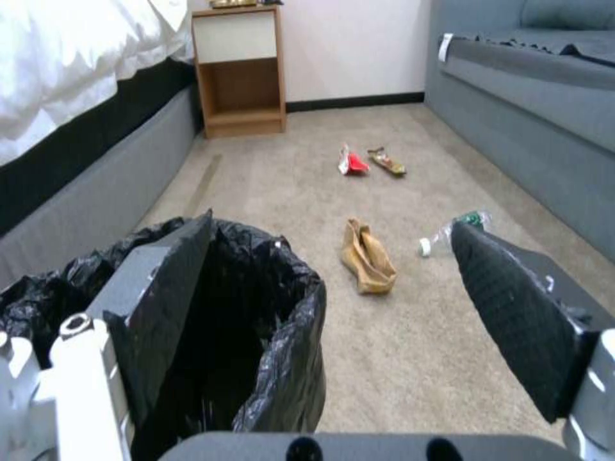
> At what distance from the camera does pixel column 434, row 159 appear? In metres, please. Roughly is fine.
1.22m
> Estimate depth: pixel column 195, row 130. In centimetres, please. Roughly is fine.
160cm
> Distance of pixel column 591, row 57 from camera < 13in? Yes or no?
No
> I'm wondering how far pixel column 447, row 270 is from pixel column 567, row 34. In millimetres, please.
777mm
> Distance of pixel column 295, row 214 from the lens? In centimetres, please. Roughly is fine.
96cm
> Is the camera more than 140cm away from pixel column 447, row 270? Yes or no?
No
